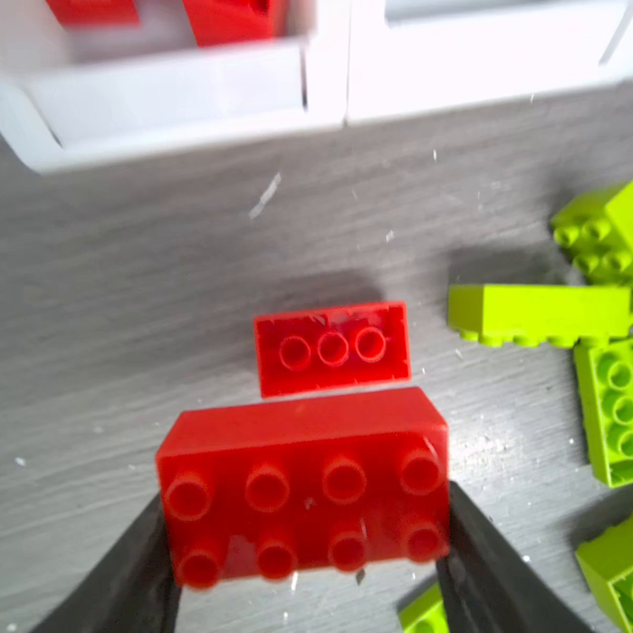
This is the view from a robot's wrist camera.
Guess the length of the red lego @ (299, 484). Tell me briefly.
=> Approximately 2.3 inches.
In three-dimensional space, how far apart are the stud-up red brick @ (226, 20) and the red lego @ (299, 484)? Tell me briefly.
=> Straight line: 5.4 inches.
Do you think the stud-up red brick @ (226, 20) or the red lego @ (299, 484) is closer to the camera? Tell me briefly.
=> The red lego, by the look of it.
